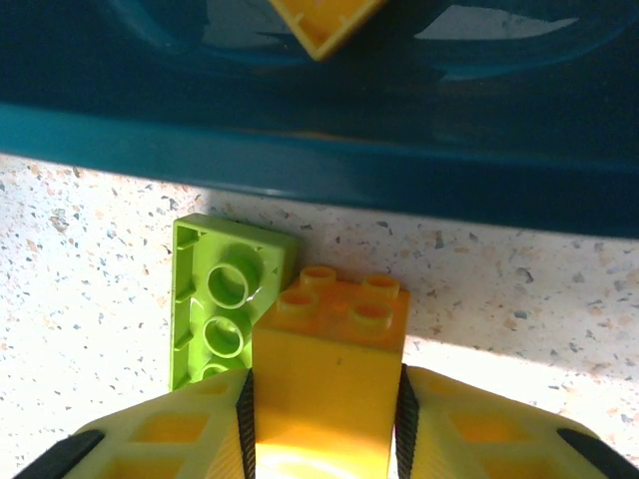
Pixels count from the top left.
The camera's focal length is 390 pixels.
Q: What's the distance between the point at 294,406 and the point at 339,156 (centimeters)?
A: 6.8 centimeters
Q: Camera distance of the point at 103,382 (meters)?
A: 0.149 meters
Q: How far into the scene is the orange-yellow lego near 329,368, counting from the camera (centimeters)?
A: 8.0 centimeters
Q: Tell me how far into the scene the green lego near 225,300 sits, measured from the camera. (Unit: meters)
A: 0.107 meters
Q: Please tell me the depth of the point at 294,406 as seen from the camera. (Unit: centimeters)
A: 8.6 centimeters
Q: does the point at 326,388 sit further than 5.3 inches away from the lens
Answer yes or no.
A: No
